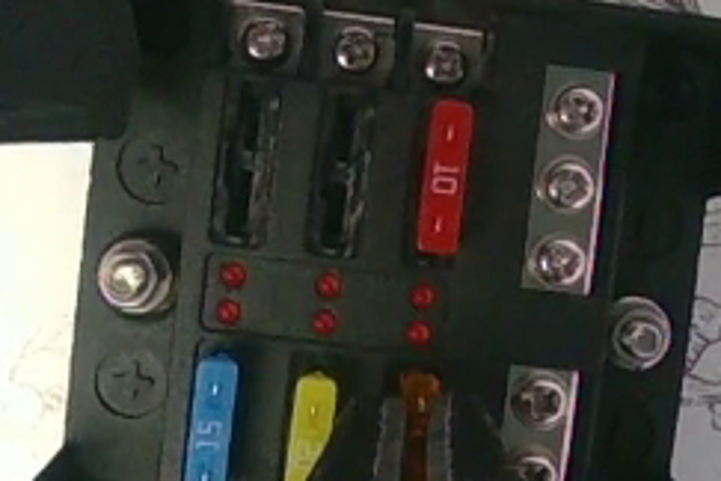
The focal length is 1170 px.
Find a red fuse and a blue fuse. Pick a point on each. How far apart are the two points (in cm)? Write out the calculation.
Red fuse: pixel (449, 146), depth ≈ 14.9 cm
Blue fuse: pixel (218, 375), depth ≈ 14.9 cm
Difference across the image ≈ 4.1 cm
Depth difference = 14.9 - 14.9 = 0.0 cm
Straight-line distance = √(difference across the image² + depth difference²) = √(4.1² + 0.0²) = 4.1 cm
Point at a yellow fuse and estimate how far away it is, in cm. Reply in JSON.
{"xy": [315, 396], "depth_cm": 15.0}
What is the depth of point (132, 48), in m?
0.14
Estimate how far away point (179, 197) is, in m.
0.15
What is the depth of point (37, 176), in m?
0.17
